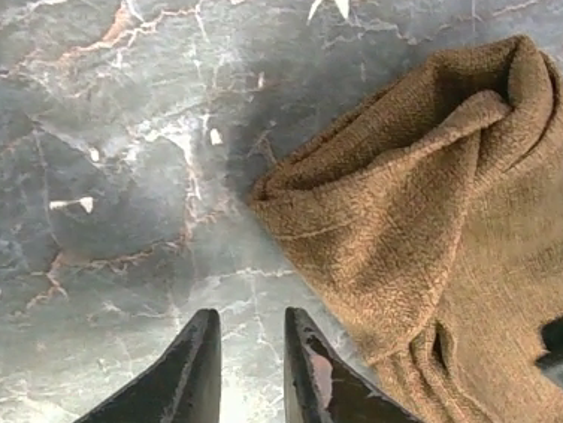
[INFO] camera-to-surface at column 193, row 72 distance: 13.4 centimetres.
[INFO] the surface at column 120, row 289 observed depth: 14.3 centimetres.
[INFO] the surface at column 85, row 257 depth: 13.5 centimetres.
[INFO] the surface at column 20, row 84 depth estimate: 11.5 centimetres.
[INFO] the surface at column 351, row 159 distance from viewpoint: 15.5 centimetres.
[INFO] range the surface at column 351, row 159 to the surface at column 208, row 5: 4.9 centimetres.
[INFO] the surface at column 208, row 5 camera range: 13.1 centimetres.
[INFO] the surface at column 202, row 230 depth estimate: 15.0 centimetres.
